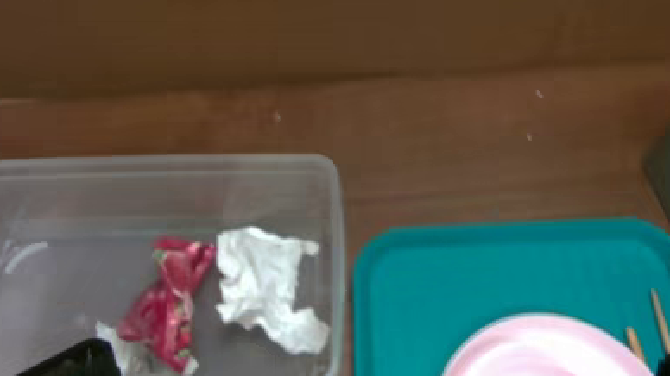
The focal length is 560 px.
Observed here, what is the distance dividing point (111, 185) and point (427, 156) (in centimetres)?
29.6

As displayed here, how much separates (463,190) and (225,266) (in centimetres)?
23.7

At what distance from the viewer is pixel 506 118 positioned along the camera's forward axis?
1.965 feet

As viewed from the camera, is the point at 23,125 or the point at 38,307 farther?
the point at 23,125

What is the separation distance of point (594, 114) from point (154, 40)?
47.9 cm

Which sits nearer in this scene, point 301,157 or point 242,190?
point 301,157

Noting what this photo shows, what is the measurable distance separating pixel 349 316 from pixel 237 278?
98mm

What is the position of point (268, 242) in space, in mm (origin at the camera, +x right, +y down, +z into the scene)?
(-57, 47, 502)

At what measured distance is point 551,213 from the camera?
52.9 cm

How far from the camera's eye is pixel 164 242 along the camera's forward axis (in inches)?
19.32

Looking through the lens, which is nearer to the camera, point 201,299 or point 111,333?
point 111,333

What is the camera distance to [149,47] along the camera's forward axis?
603 mm

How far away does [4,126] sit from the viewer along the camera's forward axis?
0.62 m

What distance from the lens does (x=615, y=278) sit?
483 millimetres

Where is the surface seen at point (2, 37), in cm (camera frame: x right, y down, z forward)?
(-33.2, -15.2, 59.0)

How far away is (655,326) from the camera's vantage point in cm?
45.7

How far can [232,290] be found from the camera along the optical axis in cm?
47.1

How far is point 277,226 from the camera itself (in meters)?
0.52

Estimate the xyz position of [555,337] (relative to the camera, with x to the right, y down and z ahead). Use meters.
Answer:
(0.179, 0.121, 0.442)

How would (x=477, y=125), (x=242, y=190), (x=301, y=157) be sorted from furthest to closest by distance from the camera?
1. (x=477, y=125)
2. (x=242, y=190)
3. (x=301, y=157)

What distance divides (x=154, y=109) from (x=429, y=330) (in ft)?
1.24

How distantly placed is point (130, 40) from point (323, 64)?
0.659 ft

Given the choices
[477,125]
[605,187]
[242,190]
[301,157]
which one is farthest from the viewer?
[477,125]
